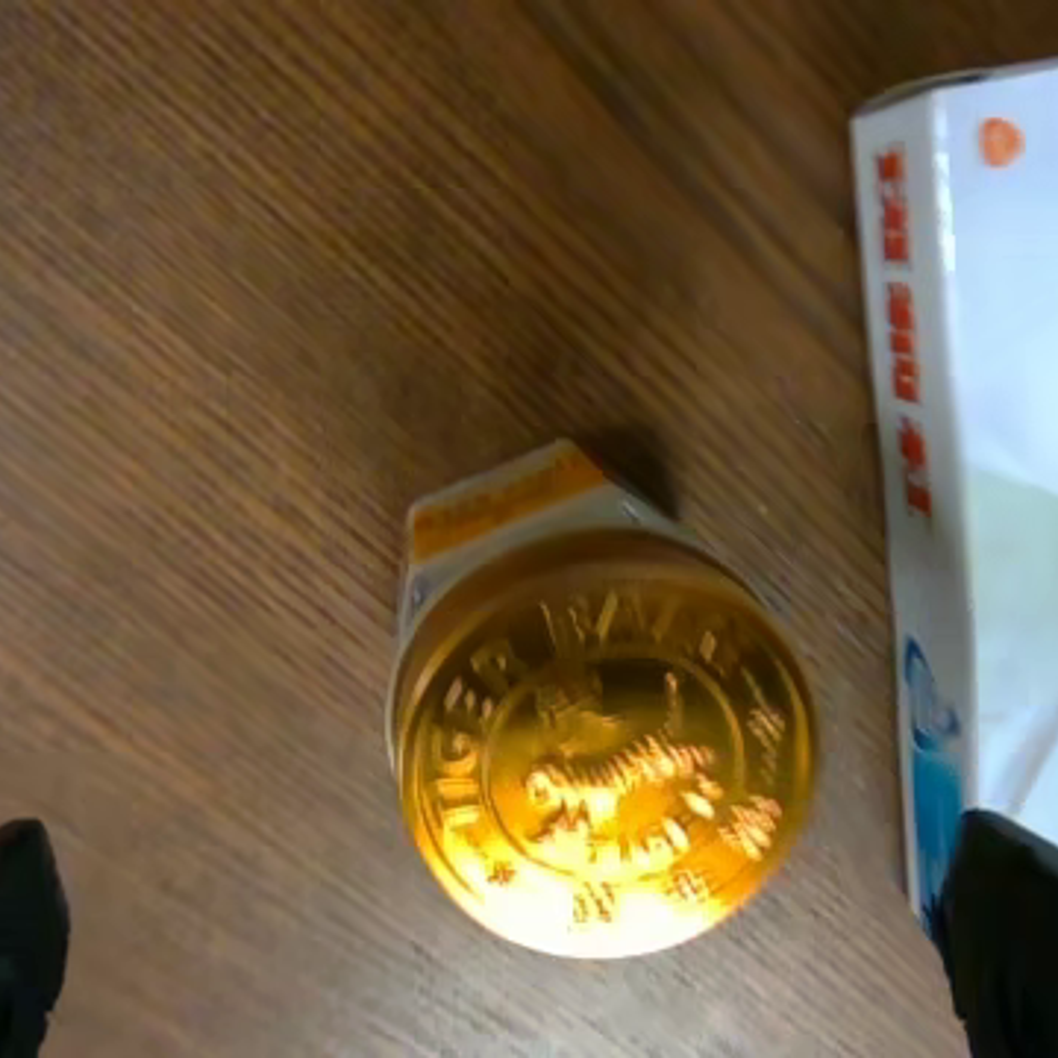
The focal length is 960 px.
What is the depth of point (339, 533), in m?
0.132
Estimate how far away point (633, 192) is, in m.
0.124
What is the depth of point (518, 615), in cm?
8.2
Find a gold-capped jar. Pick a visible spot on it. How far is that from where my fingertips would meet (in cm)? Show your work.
Where the fingertips would meet: at (499, 869), depth ≈ 9.5 cm
Gold-capped jar: at (603, 739), depth ≈ 8.2 cm
Ahead = object depth - fingertip depth = 8.2 - 9.5 = -1.3 cm
Right of the fingertips ≈ 0.9 cm
Down from the fingertips ≈ -1.6 cm
Straight-line distance = sqrt(ahead^2 + right^2 + down^2) = sqrt((-1.3)^2 + 0.9^2 + (-1.6)^2) = 2.2 cm
